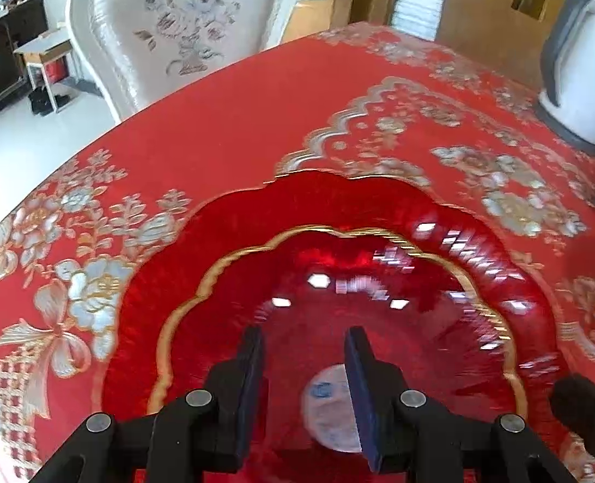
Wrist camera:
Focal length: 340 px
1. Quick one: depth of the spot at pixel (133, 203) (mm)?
That's 215 mm.
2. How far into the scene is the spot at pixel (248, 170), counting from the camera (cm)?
24.3 cm, roughly.
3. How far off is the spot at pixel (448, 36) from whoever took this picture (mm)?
Around 800 mm.
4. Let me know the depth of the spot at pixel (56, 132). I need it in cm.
I'd estimate 158.1 cm.
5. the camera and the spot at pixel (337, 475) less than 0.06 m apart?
No.
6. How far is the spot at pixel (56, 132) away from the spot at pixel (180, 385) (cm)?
Just about 215.9 cm.
